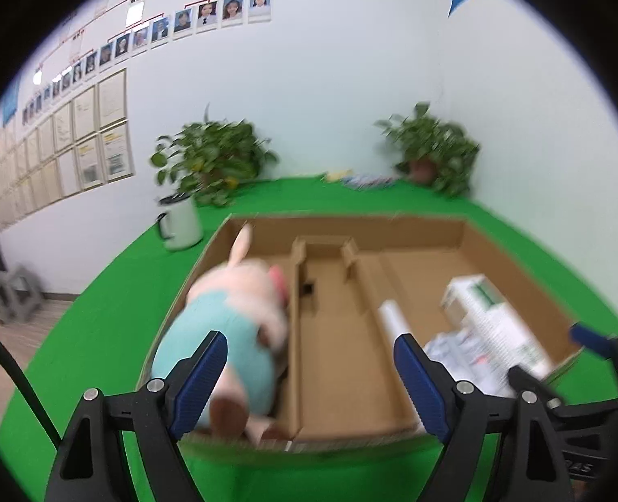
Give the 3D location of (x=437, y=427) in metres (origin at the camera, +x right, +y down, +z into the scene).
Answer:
(0.041, 0.055, 0.056)

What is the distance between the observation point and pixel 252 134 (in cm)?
106.1

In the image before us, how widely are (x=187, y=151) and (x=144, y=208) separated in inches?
23.53

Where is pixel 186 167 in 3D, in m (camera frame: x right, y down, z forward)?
(-0.476, -0.330, 0.851)

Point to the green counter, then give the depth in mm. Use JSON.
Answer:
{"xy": [104, 293], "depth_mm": 360}

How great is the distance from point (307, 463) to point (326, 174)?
1.149m

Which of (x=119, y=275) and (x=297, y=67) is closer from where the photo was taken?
(x=119, y=275)

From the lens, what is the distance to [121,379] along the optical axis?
0.667 feet

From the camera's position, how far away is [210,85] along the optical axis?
0.977 meters

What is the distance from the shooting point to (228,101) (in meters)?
1.024

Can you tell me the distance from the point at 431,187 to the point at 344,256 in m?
0.915

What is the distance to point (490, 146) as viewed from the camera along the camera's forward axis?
749 mm

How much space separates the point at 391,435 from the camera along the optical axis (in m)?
0.115

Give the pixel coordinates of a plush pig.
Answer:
(230, 333)

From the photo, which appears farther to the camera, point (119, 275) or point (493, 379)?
point (119, 275)

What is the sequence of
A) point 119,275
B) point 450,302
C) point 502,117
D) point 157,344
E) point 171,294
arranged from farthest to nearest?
1. point 502,117
2. point 119,275
3. point 171,294
4. point 450,302
5. point 157,344

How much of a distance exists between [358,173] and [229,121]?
702 mm

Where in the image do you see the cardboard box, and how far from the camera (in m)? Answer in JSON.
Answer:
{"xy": [425, 228], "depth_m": 0.438}

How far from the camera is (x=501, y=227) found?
2.094 feet

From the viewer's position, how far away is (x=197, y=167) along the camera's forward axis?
84.7 centimetres
